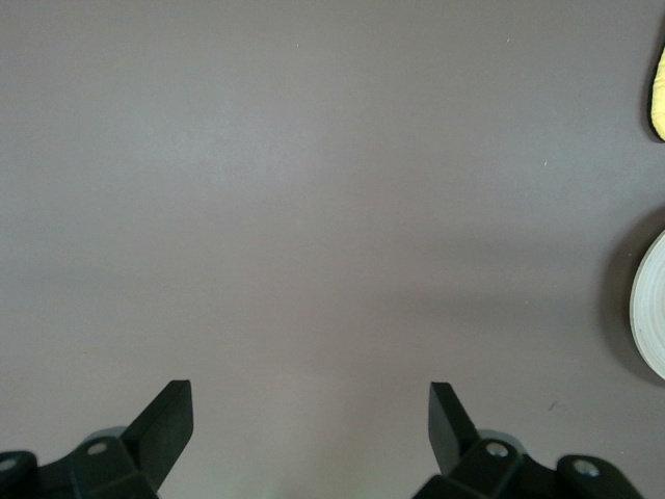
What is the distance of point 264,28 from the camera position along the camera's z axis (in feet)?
1.880

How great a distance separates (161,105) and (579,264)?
671mm

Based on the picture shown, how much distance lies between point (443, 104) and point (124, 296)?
576 millimetres

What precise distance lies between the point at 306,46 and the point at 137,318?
0.496m

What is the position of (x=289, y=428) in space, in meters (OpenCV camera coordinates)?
(-0.077, 0.291, 0.669)

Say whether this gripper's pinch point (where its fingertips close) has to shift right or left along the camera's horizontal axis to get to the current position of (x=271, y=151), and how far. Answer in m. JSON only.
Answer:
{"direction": "left", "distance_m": 0.085}

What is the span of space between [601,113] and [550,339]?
34.0 cm

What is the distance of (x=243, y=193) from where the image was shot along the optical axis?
2.005 ft

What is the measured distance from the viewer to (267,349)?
64.9 centimetres

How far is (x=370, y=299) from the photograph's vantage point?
0.627 m

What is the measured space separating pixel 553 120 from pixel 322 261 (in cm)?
39.3

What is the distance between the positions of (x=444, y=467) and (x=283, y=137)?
536 mm

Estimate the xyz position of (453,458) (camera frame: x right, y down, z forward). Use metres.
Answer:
(0.035, 0.061, 0.119)

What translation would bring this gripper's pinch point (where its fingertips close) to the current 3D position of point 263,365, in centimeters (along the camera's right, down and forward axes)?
(-10.7, 11.9, 48.9)

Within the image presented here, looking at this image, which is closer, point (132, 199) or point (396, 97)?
point (396, 97)

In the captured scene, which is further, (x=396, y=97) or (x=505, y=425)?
(x=505, y=425)

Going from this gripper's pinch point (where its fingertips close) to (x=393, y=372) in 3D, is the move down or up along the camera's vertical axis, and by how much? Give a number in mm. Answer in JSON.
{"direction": "down", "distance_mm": 128}

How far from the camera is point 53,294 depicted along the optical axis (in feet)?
2.143

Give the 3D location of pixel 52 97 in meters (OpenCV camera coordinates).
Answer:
(-0.428, -0.237, 0.603)

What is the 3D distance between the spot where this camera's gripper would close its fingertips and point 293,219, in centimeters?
46.6

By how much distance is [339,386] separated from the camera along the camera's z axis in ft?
2.140

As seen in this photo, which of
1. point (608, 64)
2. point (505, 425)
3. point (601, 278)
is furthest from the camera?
point (505, 425)

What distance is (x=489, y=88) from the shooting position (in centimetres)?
57.1

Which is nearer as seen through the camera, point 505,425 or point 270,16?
point 270,16

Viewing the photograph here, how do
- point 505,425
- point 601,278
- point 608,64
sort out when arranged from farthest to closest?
point 505,425, point 601,278, point 608,64

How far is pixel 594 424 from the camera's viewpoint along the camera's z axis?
0.641 meters

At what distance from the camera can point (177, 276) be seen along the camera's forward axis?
25.09 inches
